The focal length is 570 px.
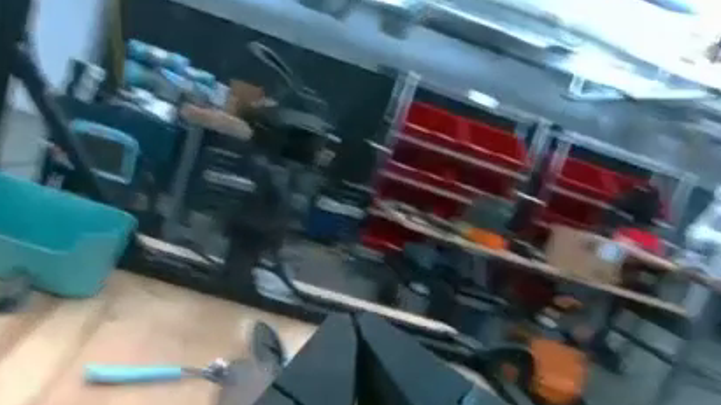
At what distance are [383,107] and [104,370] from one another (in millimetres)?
4154

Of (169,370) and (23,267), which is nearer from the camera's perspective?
(169,370)

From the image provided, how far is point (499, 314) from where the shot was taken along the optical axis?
3194 mm

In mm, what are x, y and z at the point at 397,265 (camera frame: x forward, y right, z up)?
(3275, 198, -365)

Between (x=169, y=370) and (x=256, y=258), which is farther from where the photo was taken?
(x=256, y=258)

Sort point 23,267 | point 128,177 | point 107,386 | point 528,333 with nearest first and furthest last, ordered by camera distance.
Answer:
point 107,386
point 23,267
point 128,177
point 528,333

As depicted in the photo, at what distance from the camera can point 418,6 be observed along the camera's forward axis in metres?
4.48

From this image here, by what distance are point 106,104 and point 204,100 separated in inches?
24.90

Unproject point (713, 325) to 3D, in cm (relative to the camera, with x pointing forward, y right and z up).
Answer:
(342.8, 199.7, -71.0)

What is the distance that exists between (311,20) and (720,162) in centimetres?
338.1

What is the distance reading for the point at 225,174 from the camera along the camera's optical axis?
1.936 ft

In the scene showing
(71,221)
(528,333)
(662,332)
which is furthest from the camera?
(662,332)

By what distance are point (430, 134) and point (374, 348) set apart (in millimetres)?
4448

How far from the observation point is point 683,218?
467.7 cm

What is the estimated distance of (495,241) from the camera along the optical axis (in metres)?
3.30

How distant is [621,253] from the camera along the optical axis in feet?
10.63

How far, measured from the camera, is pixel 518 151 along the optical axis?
14.966 ft

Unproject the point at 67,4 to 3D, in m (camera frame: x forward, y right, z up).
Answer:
(3.917, -2.092, 1.415)

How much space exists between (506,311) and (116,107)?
233.8 cm

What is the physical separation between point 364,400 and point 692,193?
5226mm

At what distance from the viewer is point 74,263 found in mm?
557

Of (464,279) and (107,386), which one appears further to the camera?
(464,279)

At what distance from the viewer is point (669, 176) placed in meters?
4.70
